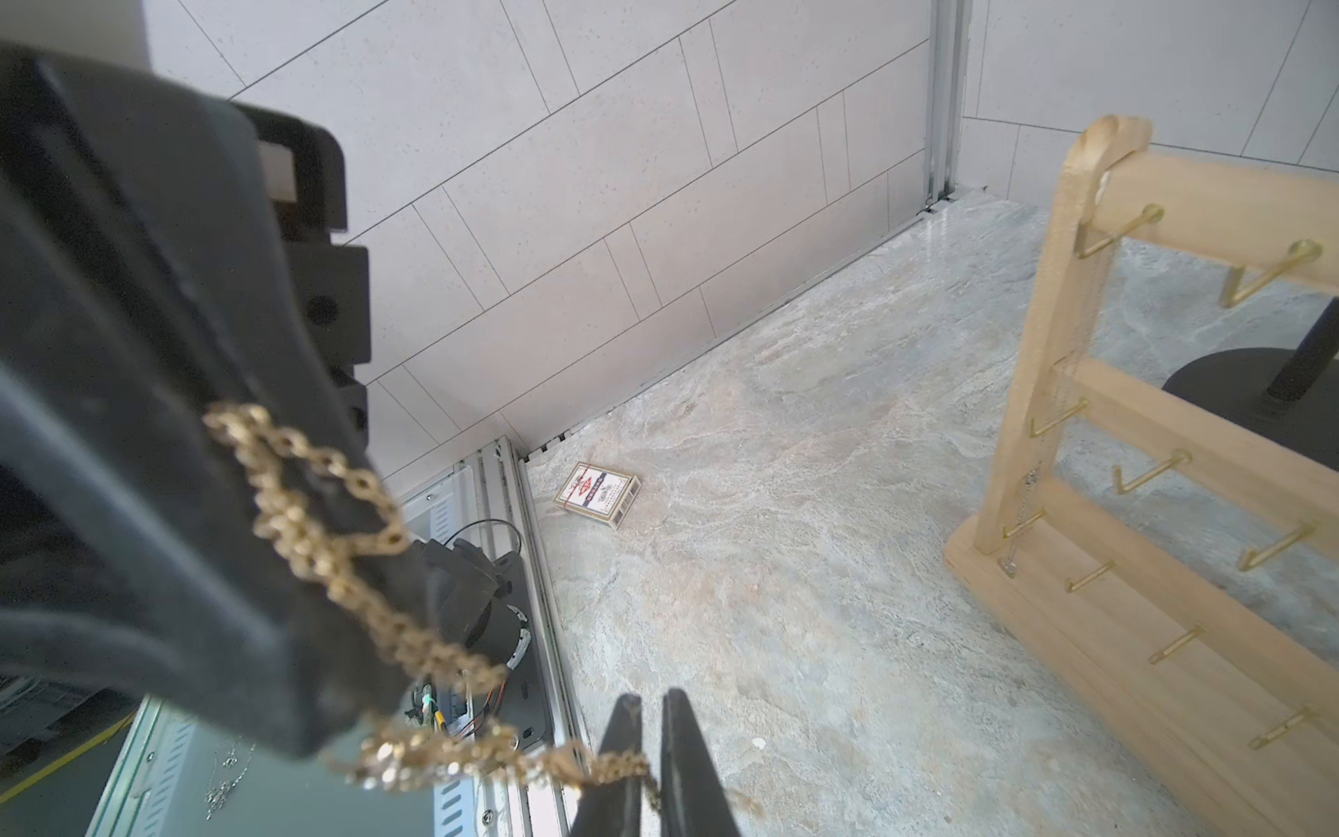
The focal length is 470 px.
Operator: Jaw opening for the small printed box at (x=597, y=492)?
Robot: Around 0.06 metres across.
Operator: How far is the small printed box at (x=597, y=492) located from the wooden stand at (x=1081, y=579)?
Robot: 0.42 metres
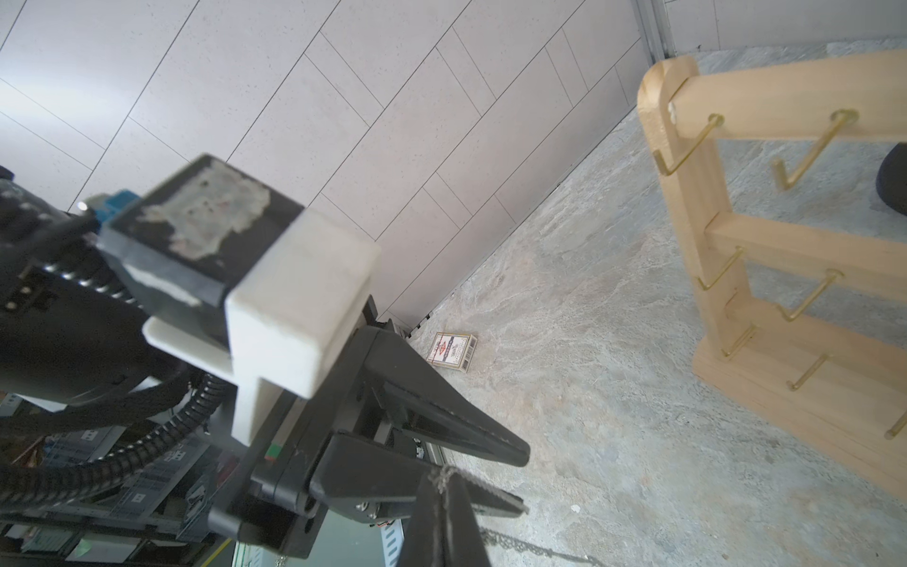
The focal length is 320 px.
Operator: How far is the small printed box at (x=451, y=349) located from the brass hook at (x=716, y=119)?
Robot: 0.47 metres
